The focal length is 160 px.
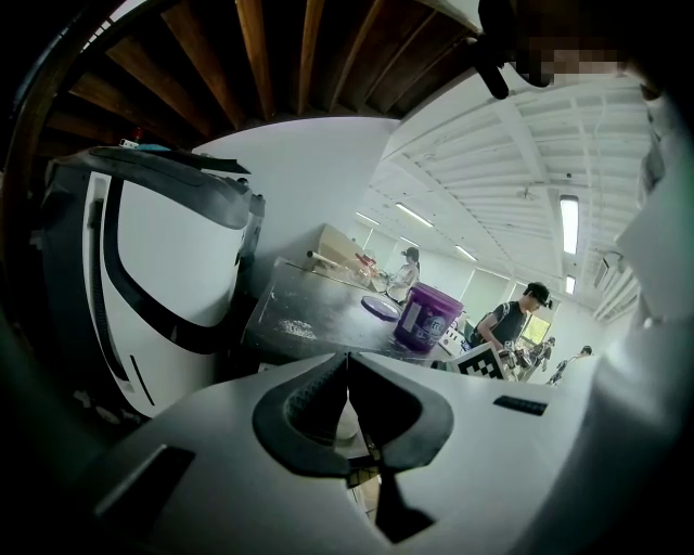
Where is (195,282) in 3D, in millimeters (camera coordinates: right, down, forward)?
(-357, 21, 314)

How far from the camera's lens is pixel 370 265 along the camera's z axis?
1.122 meters

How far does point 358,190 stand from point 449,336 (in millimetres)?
2922

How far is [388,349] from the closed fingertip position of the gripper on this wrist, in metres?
0.300

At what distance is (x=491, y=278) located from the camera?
4230 mm

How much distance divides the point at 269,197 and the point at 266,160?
340 millimetres

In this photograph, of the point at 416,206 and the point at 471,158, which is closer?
the point at 471,158

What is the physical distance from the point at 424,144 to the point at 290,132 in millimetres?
1644

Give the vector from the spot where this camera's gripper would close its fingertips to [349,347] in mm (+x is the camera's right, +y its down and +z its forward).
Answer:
(2, 94, 202)

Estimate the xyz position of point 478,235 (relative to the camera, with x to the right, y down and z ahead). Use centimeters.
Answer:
(329.0, -93.8, 332.7)

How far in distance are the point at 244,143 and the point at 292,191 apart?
0.635 meters

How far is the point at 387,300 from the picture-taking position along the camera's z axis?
79.1 cm

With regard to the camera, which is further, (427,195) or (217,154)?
(427,195)

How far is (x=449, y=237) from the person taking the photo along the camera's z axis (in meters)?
4.611

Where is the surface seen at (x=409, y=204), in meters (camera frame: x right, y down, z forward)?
(1.632, -1.761, 3.810)

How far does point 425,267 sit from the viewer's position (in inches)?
254.98

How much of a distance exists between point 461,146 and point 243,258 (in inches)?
97.66

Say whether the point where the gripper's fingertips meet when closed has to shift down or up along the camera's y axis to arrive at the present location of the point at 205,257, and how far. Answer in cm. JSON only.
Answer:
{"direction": "up", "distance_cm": 9.2}

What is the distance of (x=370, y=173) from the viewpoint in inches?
61.26

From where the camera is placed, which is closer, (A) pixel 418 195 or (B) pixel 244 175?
(B) pixel 244 175

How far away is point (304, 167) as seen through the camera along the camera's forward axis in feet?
4.373

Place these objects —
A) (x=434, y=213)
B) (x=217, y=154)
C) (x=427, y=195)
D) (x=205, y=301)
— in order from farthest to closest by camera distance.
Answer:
(x=434, y=213), (x=427, y=195), (x=217, y=154), (x=205, y=301)

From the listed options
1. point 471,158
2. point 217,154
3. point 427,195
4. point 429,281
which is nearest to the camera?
point 217,154

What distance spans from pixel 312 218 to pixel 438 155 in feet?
6.201

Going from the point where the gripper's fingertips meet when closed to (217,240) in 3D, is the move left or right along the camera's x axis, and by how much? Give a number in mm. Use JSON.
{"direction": "left", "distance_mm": 311}

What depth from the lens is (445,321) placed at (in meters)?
0.397

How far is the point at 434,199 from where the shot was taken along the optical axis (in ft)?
9.647
